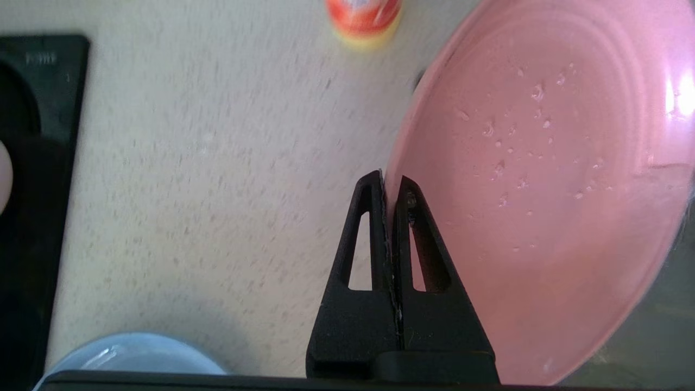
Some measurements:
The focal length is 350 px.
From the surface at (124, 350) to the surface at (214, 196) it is 14.2 cm.
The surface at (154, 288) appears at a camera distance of 28.7 cm.
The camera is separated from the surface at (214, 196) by 29.0 cm.
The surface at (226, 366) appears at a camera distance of 27.0 cm.
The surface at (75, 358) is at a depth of 27.4 cm.
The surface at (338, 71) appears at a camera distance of 29.5 cm.
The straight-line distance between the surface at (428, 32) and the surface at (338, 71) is 8.3 cm.
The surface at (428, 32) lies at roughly 29.4 cm from the camera.
